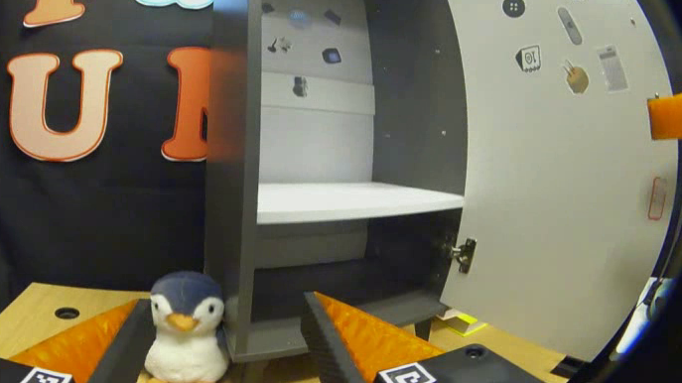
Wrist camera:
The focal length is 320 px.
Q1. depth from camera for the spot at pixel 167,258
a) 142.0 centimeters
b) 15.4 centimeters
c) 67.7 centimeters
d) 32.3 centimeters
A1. c

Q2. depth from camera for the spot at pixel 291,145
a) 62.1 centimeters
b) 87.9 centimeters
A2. a

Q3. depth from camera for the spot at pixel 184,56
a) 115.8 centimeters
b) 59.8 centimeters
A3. b

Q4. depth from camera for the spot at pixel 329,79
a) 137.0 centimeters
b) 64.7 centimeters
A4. b

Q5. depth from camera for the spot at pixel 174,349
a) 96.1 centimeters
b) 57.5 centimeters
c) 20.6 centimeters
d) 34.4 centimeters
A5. d

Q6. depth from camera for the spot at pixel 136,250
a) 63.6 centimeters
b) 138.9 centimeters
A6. a

